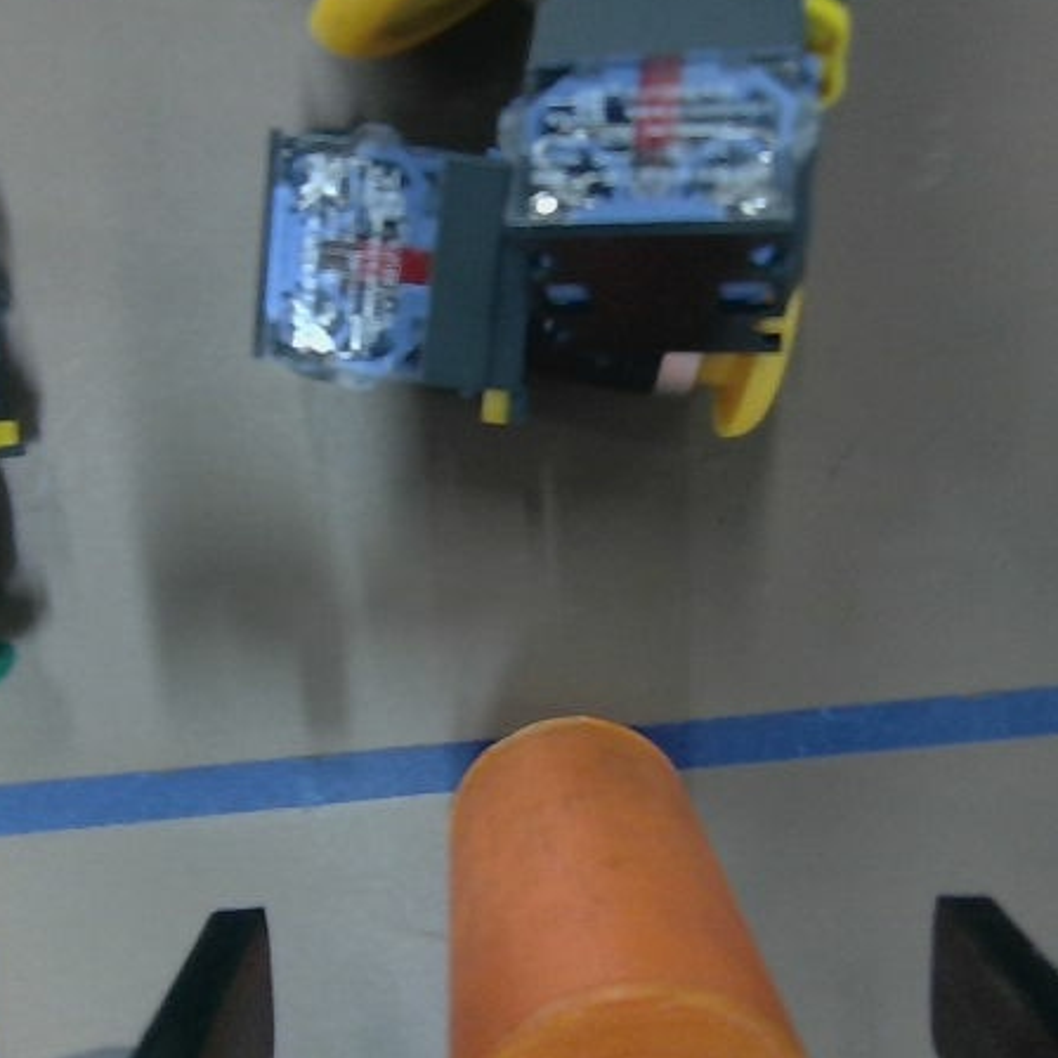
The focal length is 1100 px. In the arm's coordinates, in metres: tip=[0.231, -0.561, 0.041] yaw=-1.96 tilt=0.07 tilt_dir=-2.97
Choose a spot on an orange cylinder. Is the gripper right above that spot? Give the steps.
Orange cylinder: pixel (608, 978)
Going straight down, the gripper lands at: (592, 928)
Offset right in the picture ≈ -0.001 m
Offset up in the picture ≈ 0.009 m (measured in the arm's xy plane; from this camera angle, the point appears below the landing spot)
Picture right, in the arm's axes = (cos(yaw), sin(yaw)) = (cos(-1.96), sin(-1.96)) = (-0.379, -0.925)
Picture up, in the arm's axes = (-sin(yaw), cos(yaw)) = (0.925, -0.379)
Move = offset right * picture right + offset up * picture up = -0.001 * (-0.379, -0.925) + 0.009 * (0.925, -0.379) = (0.009, -0.002) m
New position = tip + move = (0.231, -0.561) + (0.009, -0.002) = (0.240, -0.563) m
Length of the move = sqrt(0.009^2 + (-0.002)^2) = 0.009 m
Lined up (within 0.02 m)? 0.009 < 0.02, so yes
